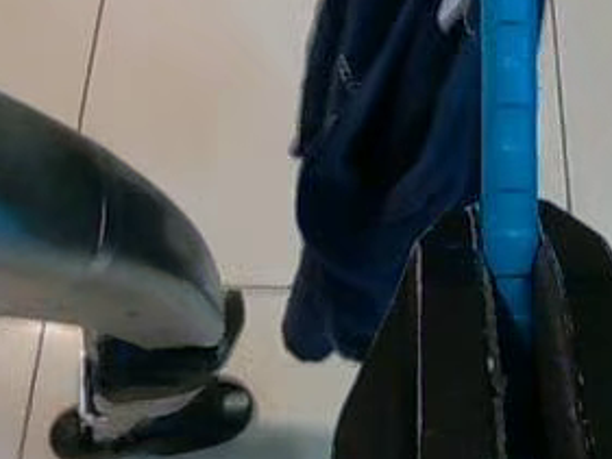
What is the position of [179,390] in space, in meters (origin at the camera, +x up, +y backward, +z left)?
(-0.111, -0.653, 0.085)

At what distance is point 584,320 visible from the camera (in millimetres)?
78

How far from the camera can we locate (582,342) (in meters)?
0.08

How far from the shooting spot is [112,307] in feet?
1.56

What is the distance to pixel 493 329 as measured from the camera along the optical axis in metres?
0.08

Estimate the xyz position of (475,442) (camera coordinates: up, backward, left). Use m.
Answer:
(-0.017, -0.070, -0.014)

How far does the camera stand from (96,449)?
2.887 ft

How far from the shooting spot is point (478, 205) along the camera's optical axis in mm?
91

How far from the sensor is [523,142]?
0.293 ft

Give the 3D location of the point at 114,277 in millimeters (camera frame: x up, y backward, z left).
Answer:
(-21, -445, 90)

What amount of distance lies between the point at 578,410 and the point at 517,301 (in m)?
0.02

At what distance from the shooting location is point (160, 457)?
892 mm

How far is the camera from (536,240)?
88 mm

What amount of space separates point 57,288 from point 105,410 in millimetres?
317
